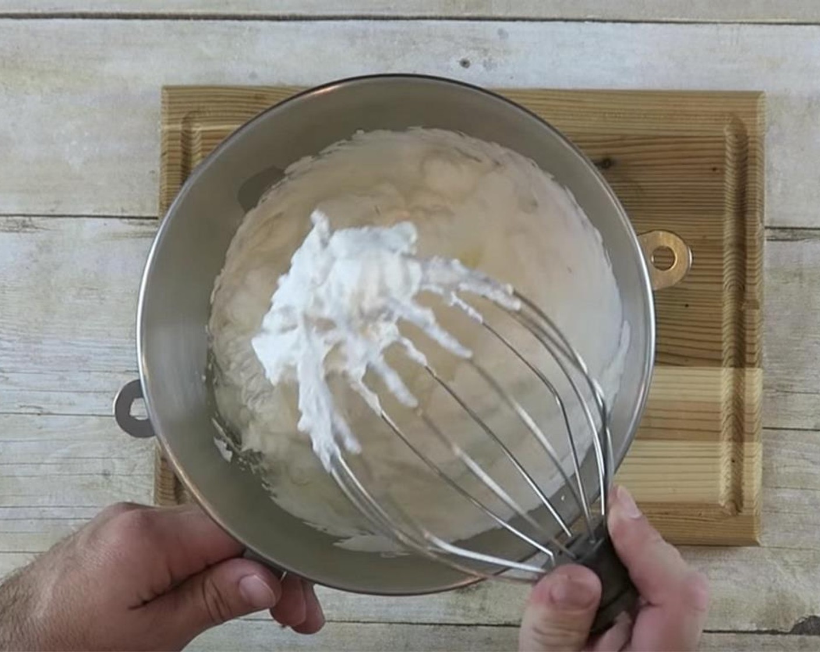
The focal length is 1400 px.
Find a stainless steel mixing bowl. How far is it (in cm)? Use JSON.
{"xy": [205, 256], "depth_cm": 60.7}
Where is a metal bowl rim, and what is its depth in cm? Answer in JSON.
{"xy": [313, 94], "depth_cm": 58.5}
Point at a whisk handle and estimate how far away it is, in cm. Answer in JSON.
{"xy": [608, 578], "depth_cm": 52.2}
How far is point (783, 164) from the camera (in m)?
0.714
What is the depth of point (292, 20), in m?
0.730
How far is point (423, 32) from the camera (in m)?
0.730
